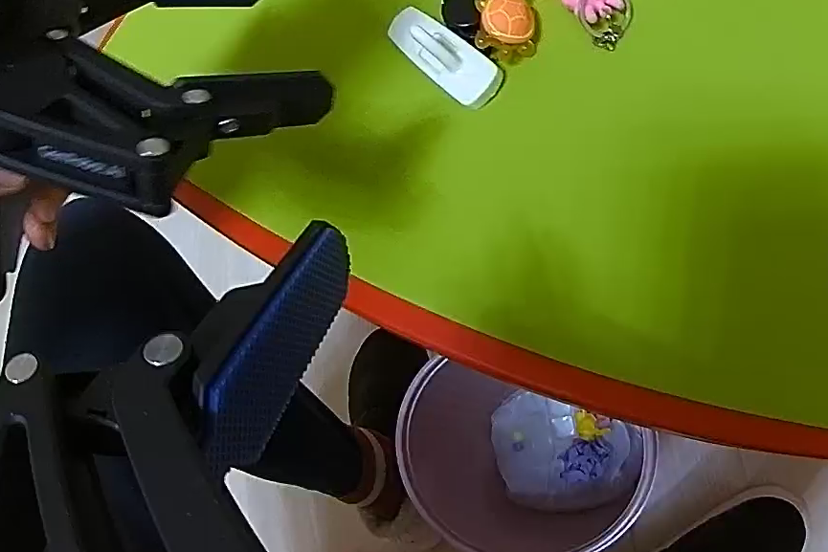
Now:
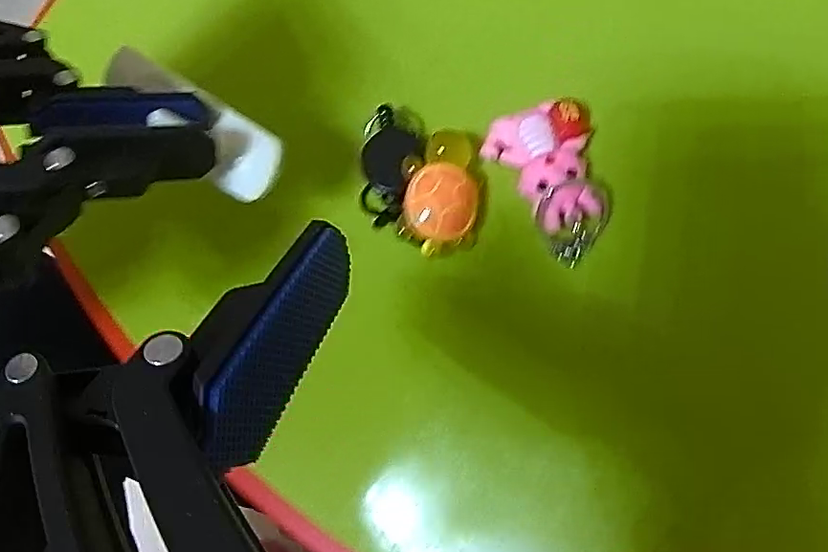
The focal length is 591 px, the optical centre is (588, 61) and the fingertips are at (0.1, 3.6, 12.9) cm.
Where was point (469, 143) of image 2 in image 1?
out of view
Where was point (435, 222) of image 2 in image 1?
[506, 27]
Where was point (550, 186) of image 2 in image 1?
out of view
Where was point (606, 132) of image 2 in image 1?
out of view
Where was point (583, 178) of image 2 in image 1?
out of view
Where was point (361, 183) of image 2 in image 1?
[441, 36]
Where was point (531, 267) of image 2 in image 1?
[580, 55]
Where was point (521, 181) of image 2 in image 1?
out of view
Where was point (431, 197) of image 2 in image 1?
[501, 11]
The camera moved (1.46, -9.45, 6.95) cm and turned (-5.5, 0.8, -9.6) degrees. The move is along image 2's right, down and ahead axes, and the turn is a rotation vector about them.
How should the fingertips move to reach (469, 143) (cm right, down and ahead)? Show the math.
In image 1: out of view, so can't triangulate
Estimated depth ≈ 19.6 cm
Right of the camera = (x − centre x) × depth ÷ focal length = (469 − 588) × 19.6 ÷ 591 = -3.9 cm
Down from the camera = (y − centre y) × depth ÷ focal length = (143 − 61) × 19.6 ÷ 591 = 2.7 cm
From the fingertips = (right, down, depth) − fingertips = (-3.9, 2.7, 19.6) − (0.1, 3.6, 12.9) = (-4.0, -0.9, 6.7) cm
Is that point where the fingertips would close? no
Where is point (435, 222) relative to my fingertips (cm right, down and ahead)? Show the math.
In image 1: (506, 27)
Lens distortion: small
Corrected for the turn = (506, 27) rotated by (5.5, -0.8, 9.6) degrees = (508, -44)
Shift in y = -44 − 222 = -266 px
Pixels from centre = -44 − 61 = -105 px
Depth = (focal length × move down − pixels from centre × move ahead) ÷ shift = (591 × (-9.45) − (-105) × 6.95) ÷ (-266) = (-5584.95 − (-729.75)) ÷ (-266) = -4855.2 ÷ (-266) = 18.3 cm
Right of the camera ≈ -5.0 cm
Down from the camera ≈ 5.2 cm
From the fingertips = (right, down, depth) − fingertips = (-5.0, 5.2, 18.3) − (0.1, 3.6, 12.9) = (-5.1, 1.6, 5.4) cm
Is that point where the fingertips would close? no
